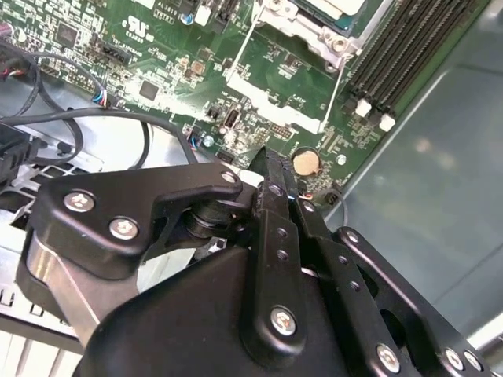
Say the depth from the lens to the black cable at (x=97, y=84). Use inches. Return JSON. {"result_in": 7.7}
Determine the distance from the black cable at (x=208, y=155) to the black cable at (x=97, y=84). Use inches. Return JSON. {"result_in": 3.5}
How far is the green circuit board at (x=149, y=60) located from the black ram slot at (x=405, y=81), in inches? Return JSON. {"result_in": 6.8}
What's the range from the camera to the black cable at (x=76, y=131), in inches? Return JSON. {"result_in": 8.4}
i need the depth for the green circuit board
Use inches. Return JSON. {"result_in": 8.1}
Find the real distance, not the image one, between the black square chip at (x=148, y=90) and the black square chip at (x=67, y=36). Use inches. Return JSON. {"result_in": 2.3}
